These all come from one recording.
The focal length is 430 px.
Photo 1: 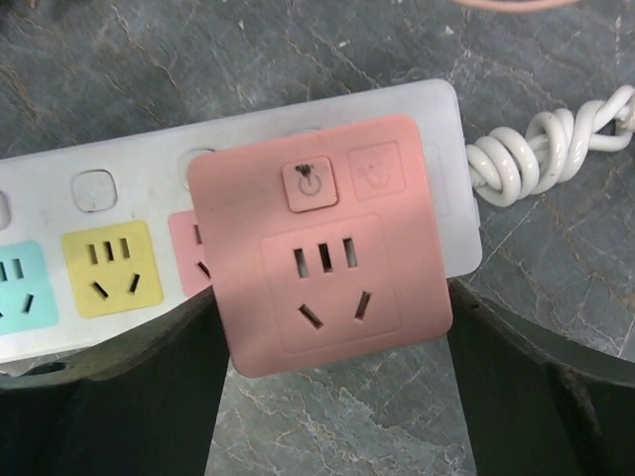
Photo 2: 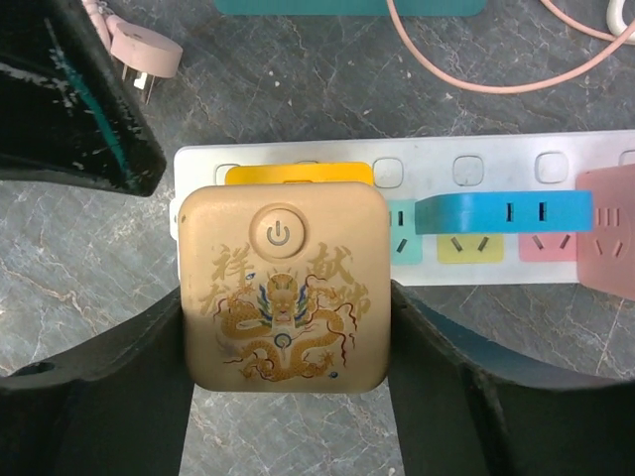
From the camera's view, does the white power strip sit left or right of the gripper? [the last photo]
right
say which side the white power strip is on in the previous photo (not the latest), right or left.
left
